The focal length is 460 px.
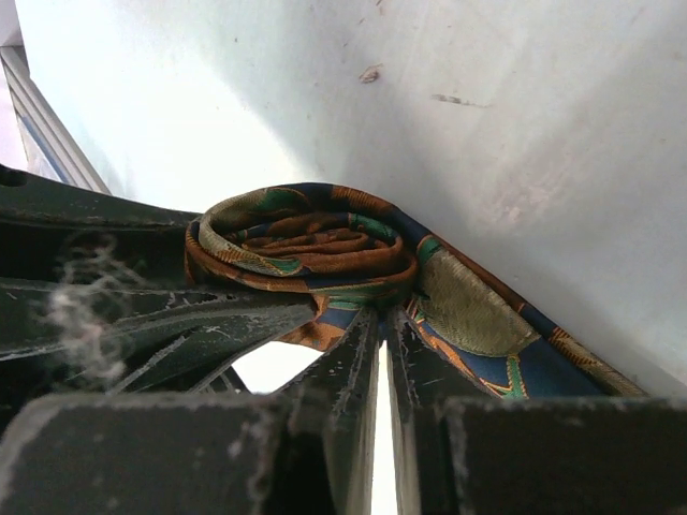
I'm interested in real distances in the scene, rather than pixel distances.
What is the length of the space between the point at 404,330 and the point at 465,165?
0.050 meters

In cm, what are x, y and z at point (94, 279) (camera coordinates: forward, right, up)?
(13.3, -6.8, -0.6)

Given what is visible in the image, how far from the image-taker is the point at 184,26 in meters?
0.213

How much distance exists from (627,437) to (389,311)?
0.110 metres

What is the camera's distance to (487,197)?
0.415ft

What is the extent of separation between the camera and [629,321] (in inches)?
4.27

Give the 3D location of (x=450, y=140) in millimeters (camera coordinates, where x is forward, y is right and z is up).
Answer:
(129, 30, 33)

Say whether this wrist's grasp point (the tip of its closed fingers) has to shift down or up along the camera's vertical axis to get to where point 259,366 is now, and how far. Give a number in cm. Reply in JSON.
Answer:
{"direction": "down", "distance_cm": 5.1}

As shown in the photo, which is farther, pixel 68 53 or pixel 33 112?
pixel 33 112

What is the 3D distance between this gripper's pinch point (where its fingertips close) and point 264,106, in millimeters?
99

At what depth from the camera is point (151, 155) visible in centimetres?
29.6

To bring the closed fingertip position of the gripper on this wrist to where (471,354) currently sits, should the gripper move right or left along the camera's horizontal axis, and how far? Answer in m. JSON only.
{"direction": "right", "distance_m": 0.027}

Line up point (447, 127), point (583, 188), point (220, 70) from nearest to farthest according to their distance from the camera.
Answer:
point (583, 188) < point (447, 127) < point (220, 70)

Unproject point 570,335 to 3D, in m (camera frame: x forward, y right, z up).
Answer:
(0.122, 0.063, -0.021)

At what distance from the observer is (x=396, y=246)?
14.1cm

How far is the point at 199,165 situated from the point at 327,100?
0.385 feet

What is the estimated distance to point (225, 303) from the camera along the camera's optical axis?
0.128 m

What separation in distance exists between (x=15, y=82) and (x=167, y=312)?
1.637 ft

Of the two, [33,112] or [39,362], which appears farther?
[33,112]

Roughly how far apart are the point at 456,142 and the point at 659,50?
2.08 inches

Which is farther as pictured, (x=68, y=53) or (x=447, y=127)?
(x=68, y=53)

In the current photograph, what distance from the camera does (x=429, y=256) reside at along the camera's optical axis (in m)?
0.143

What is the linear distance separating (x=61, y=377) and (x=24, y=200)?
0.045 meters

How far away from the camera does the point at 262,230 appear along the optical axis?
0.464ft

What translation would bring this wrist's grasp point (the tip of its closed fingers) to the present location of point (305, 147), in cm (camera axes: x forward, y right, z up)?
(3.1, -2.6, 6.0)

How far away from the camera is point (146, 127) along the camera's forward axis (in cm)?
28.6

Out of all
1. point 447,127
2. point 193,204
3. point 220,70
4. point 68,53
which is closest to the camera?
point 447,127
